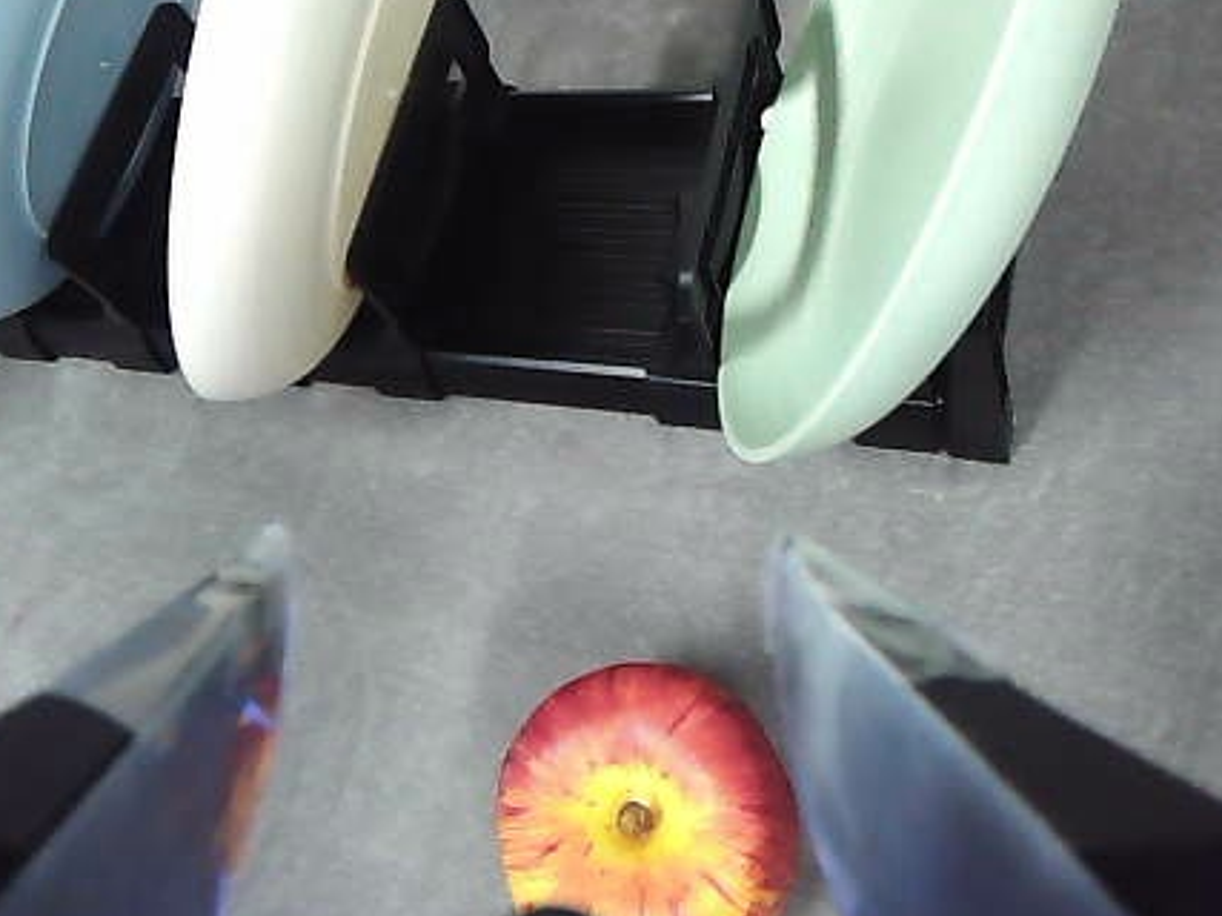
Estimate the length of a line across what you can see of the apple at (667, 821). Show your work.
Actual size ≈ 7.0 cm
Opposite edges: (513, 741), (792, 886)
Size in the image = sqrt((792 - 513)^2 + (886 - 741)^2) = 314 px
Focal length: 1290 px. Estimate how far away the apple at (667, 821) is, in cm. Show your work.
Depth = focal length * actual size / size in the image = 1290 * 7.0 / 314 = 28.8 cm
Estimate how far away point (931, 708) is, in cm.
9.5
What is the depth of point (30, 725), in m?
0.090
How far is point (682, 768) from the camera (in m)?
0.291
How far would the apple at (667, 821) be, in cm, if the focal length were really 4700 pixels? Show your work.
Depth = focal length * actual size / size in the image = 4700 * 7.0 / 314 = 104.8 cm
